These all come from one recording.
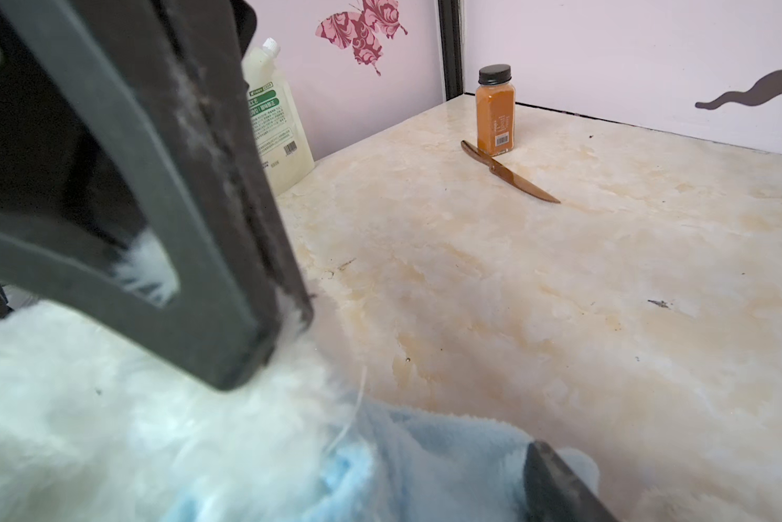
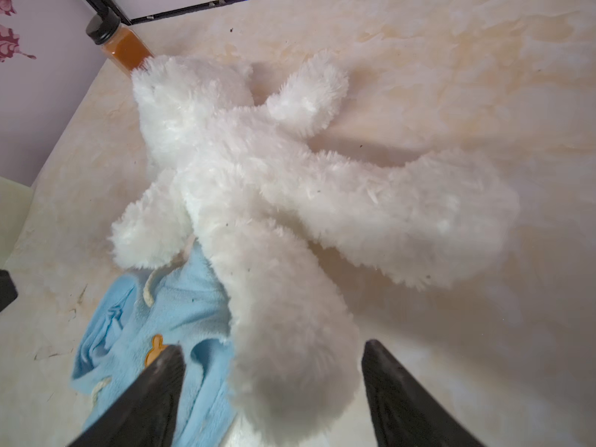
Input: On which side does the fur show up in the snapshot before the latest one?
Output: left
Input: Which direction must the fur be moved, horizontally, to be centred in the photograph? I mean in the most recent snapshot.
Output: left
